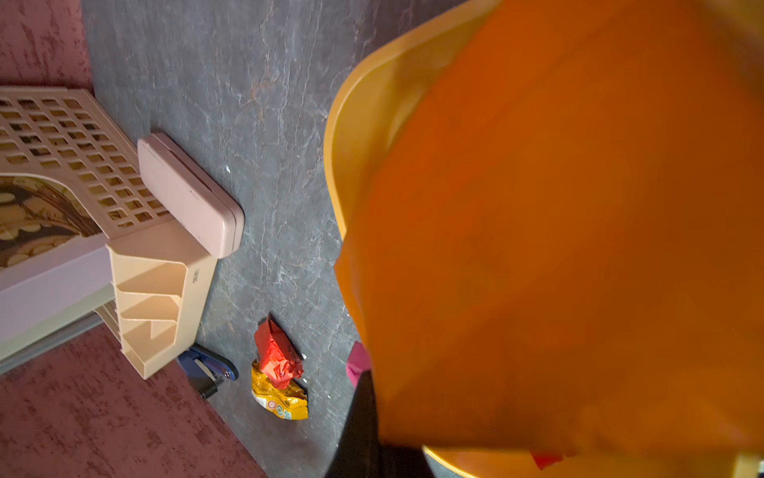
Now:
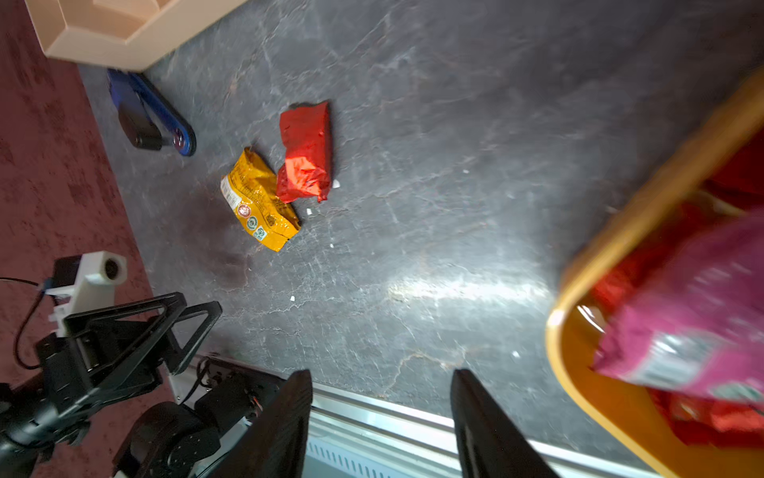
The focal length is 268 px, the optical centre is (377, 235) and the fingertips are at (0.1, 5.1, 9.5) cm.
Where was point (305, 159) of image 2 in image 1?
[272, 360]
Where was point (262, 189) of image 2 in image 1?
[271, 385]
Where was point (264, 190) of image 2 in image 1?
[272, 386]
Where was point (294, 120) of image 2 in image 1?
[258, 337]
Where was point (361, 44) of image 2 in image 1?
[262, 277]
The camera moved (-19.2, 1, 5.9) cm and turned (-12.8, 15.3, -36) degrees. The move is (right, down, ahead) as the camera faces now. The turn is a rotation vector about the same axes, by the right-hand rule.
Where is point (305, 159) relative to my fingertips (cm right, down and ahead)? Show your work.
Match in image 1: (272, 360)
Lens distortion: small
With the camera's turn undone = (272, 360) rotated by (12.8, -15.3, 36) degrees = (144, 195)
Disparity in x = 144 - 305 = -161 px
Pixels from centre = 144 - 377 = -233 px
Depth = (focal length * move right - pixels from centre * move ahead) / disparity = (268 * (-19.2) - (-233) * 5.9) / (-161) = (-5145.6 - (-1374.7)) / (-161) = -3770.9 / (-161) = 23.4 cm
Right of the camera ≈ -6.3 cm
Down from the camera ≈ -6.2 cm
Offset = (right, down, depth) - fingertips = (-6.3, -6.2, 23.4) - (0.1, 5.1, 9.5) = (-6.4, -11.3, 13.9) cm
Between the fingers? no
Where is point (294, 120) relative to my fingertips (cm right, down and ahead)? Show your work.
Match in image 1: (258, 337)
Lens distortion: small
With the camera's turn undone = (258, 337) rotated by (12.8, -15.3, 36) degrees = (140, 163)
Disparity in x = 140 - 294 = -154 px
Pixels from centre = 140 - 377 = -237 px
Depth = (focal length * move right - pixels from centre * move ahead) / disparity = (268 * (-19.2) - (-237) * 5.9) / (-154) = (-5145.6 - (-1398.3)) / (-154) = -3747.3 / (-154) = 24.3 cm
Right of the camera ≈ -7.6 cm
Down from the camera ≈ -9.7 cm
Offset = (right, down, depth) - fingertips = (-7.6, -9.7, 24.3) - (0.1, 5.1, 9.5) = (-7.7, -14.8, 14.8) cm
Between the fingers? no
